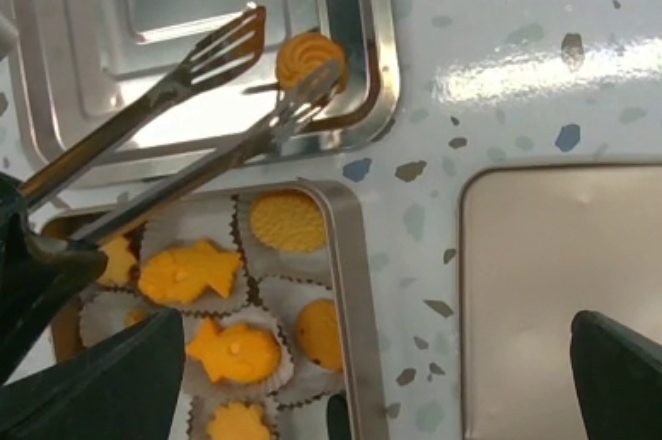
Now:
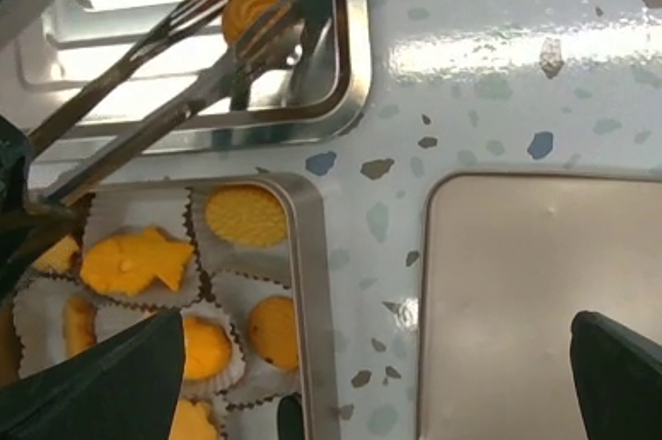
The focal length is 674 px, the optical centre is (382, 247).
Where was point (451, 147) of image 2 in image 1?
[480, 145]
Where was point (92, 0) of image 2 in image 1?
[144, 34]
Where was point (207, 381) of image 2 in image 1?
[259, 383]
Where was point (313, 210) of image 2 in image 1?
[351, 214]
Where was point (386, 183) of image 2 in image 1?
[420, 184]
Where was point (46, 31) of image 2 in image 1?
[103, 65]
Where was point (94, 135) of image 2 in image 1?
[151, 156]
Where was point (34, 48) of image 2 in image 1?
[92, 81]
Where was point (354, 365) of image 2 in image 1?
[398, 364]
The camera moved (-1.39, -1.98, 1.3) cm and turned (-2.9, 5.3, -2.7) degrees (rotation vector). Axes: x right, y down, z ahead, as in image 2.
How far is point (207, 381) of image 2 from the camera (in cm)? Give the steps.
Match in image 1: (259, 383)
Lens distortion: small
With the camera's turn undone = (259, 383) rotated by (2.9, -5.3, 2.7) degrees = (189, 343)
Shift in y = 343 - 381 = -38 px
Pixels from centre = 343 - 247 = 96 px
Depth = (focal length * move down - pixels from centre * move ahead) / shift = (674 * (-1.98) - 96 * 1.3) / (-38) = (-1334.52 - 124.8) / (-38) = -1459.32 / (-38) = 38.4 cm
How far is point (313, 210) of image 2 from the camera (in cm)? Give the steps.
Match in image 1: (351, 214)
Lens distortion: small
With the camera's turn undone = (351, 214) rotated by (2.9, -5.3, 2.7) degrees = (290, 176)
Shift in y = 176 - 210 = -34 px
Pixels from centre = 176 - 247 = -71 px
Depth = (focal length * move down - pixels from centre * move ahead) / shift = (674 * (-1.98) - (-71) * 1.3) / (-34) = (-1334.52 - (-92.3)) / (-34) = -1242.22 / (-34) = 36.5 cm
